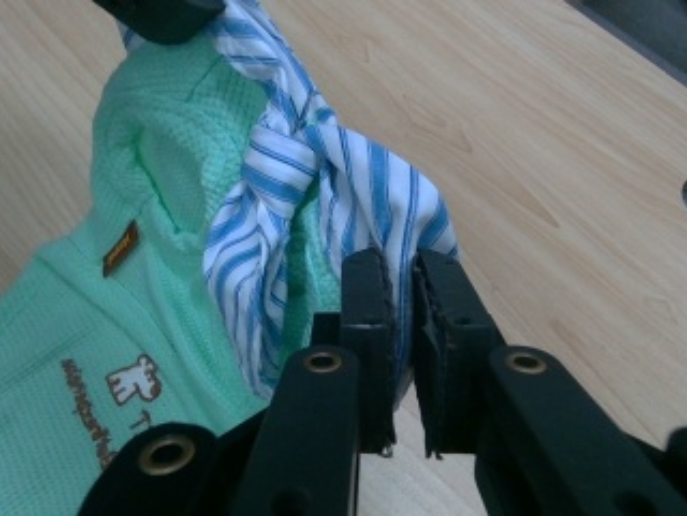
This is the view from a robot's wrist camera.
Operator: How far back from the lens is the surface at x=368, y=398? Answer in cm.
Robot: 7.3
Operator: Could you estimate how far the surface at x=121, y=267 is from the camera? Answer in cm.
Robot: 22.4
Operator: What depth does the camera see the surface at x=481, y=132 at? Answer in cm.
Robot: 30.6
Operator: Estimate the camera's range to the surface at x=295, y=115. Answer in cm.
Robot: 10.5
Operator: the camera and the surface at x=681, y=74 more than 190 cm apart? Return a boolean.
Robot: false
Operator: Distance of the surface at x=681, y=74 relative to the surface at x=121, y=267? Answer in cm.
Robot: 148.0
